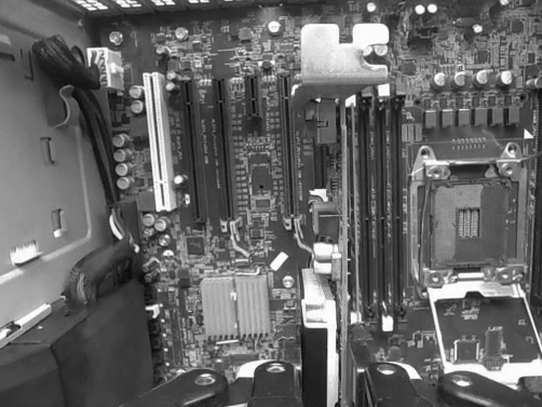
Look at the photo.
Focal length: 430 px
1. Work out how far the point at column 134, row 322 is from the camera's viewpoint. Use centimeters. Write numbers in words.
twenty-six centimetres
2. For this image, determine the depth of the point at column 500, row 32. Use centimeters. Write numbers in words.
twenty-six centimetres
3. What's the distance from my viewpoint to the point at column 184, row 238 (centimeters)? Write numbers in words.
twenty-nine centimetres
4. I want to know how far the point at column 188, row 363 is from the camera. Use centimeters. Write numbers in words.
thirty-one centimetres
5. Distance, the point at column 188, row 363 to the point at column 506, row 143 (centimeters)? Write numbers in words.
twenty-six centimetres
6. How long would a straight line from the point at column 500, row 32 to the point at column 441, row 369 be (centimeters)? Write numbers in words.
twenty-three centimetres
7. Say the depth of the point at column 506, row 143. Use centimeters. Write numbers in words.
twenty-six centimetres
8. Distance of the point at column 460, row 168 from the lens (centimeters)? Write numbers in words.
twenty-seven centimetres
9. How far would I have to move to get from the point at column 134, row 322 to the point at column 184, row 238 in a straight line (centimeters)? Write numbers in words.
six centimetres
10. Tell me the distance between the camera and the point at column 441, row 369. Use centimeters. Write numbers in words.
twenty-nine centimetres
